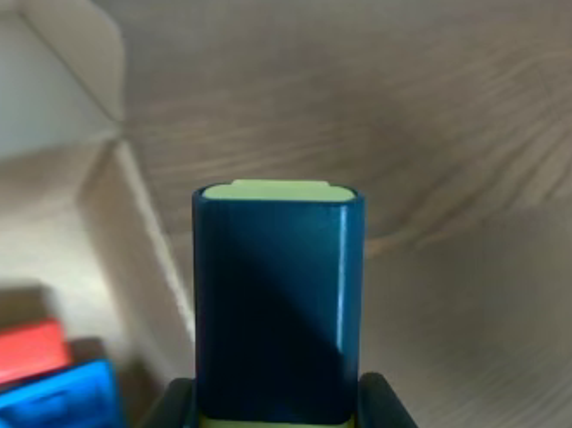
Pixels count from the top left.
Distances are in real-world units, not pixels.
* **straight-line distance the point at <101, 392> to the point at <296, 26>:** 26 centimeters
* **range delta the point at <363, 335> minus the point at <123, 396>:** 8 centimeters
* **the point at <363, 335> → the point at <30, 370> length:** 20 centimeters
* **the point at <533, 211> observed depth:** 45 centimeters
